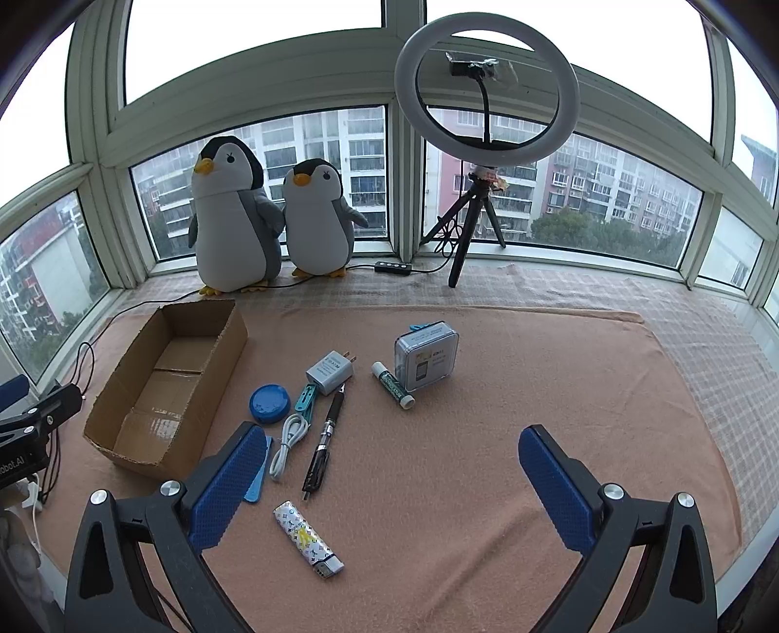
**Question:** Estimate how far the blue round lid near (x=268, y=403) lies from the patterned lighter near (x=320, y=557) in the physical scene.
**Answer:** They're about 7.2 inches apart.

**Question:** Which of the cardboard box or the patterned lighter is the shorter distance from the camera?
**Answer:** The patterned lighter is nearer the lens.

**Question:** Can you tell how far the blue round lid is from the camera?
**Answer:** Somewhere near 12.7 inches.

